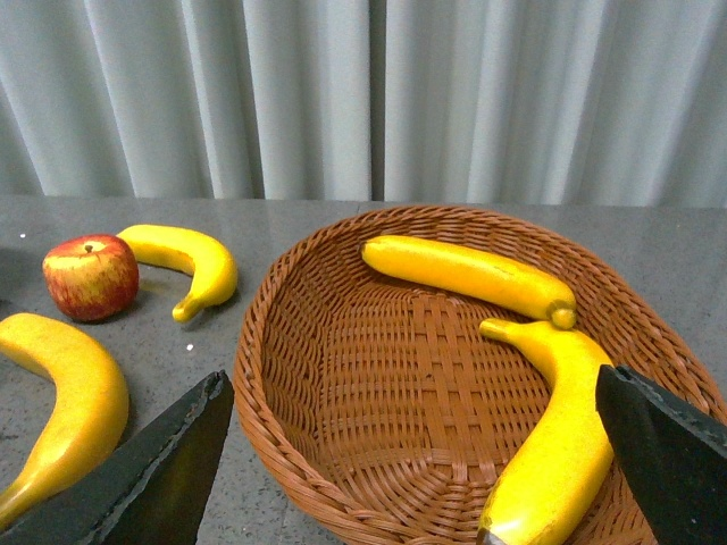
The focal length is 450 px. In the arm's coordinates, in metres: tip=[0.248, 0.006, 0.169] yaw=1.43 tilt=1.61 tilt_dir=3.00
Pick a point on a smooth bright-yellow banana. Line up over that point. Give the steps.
Smooth bright-yellow banana: at (495, 278)
Spot straight below the gripper: below the image
Error right in the image ~ 0.096 m
Error up in the image ~ 0.244 m
Image right, in the arm's axes = (cos(yaw), sin(yaw)) = (cos(1.43), sin(1.43)) = (0.140, 0.990)
Image up, in the arm's axes = (-sin(yaw), cos(yaw)) = (-0.990, 0.140)
Move = error right * image right + error up * image up = 0.096 * (0.140, 0.990) + 0.244 * (-0.990, 0.140) = (-0.228, 0.129) m
Target = tip + move = (0.248, 0.006) + (-0.228, 0.129) = (0.020, 0.135) m
Length of the move = sqrt((-0.228)**2 + 0.129**2) = 0.262 m
Lined up already (within 0.02 m)? 0.262 >= 0.02, so no
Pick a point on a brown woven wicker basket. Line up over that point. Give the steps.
Brown woven wicker basket: at (387, 417)
Spot straight below the gripper: below the image
Error right in the image ~ 0.003 m
Error up in the image ~ 0.134 m
Image right, in the arm's axes = (cos(yaw), sin(yaw)) = (cos(1.43), sin(1.43)) = (0.140, 0.990)
Image up, in the arm's axes = (-sin(yaw), cos(yaw)) = (-0.990, 0.140)
Move = error right * image right + error up * image up = 0.003 * (0.140, 0.990) + 0.134 * (-0.990, 0.140) = (-0.132, 0.022) m
Target = tip + move = (0.248, 0.006) + (-0.132, 0.022) = (0.116, 0.028) m
Length of the move = sqrt((-0.132)**2 + 0.022**2) = 0.134 m
Lined up already (within 0.02 m)? 0.134 >= 0.02, so no
